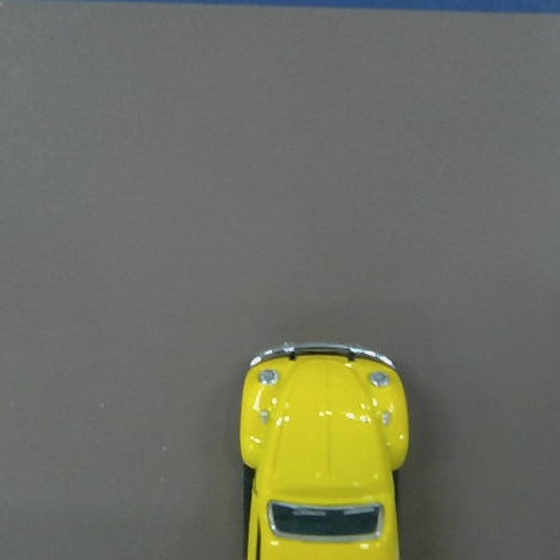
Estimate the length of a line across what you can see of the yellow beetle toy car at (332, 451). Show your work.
Real span ≈ 4.7 cm
Edge pixels: (241, 451), (407, 451)
Span in pixels = 407 - 241 = 166 px
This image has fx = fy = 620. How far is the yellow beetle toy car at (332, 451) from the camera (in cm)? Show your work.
Distance from the camera = focal length * real span / span in pixels = 620 * 4.7 / 166 = 17.6 cm
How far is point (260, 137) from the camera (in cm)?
20.0
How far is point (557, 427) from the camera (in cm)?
19.9
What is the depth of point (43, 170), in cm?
19.9
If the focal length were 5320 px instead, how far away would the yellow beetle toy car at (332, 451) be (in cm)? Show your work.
Distance from the camera = focal length * real span / span in pixels = 5320 * 4.7 / 166 = 150.6 cm
